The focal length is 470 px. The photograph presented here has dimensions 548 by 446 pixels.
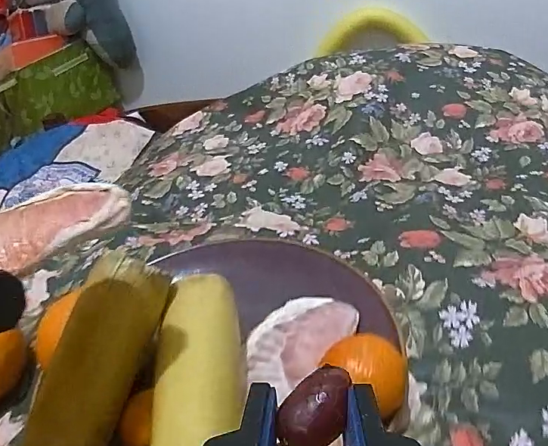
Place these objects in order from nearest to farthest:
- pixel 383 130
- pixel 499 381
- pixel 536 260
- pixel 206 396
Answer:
1. pixel 206 396
2. pixel 499 381
3. pixel 536 260
4. pixel 383 130

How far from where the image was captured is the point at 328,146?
1.636 feet

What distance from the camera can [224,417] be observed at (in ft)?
0.51

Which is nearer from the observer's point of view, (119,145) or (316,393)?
(316,393)

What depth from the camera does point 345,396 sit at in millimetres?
108

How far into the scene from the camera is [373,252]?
0.29 metres

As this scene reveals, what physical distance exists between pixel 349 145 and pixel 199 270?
0.808 feet

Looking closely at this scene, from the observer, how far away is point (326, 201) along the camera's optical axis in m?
0.43

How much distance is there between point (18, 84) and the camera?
1.34m

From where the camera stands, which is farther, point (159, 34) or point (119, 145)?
point (159, 34)

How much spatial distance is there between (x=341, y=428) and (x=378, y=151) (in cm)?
39.9

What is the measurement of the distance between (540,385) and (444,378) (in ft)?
0.16

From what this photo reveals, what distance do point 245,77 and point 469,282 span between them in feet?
4.74

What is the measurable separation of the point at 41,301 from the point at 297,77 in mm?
453

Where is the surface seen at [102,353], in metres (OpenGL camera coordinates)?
(-0.069, -0.050, -0.172)

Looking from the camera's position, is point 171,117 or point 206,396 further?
point 171,117

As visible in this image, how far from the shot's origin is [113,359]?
17.4 centimetres

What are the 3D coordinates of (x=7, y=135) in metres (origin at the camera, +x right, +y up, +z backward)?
(-0.954, 0.342, -1.472)

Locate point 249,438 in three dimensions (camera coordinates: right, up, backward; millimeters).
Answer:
(-5, -43, -88)

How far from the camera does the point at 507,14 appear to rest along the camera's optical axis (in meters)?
1.15

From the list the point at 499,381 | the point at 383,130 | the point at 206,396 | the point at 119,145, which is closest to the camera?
the point at 206,396

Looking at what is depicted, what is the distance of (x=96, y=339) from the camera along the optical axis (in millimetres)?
173

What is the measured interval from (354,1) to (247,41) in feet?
1.25
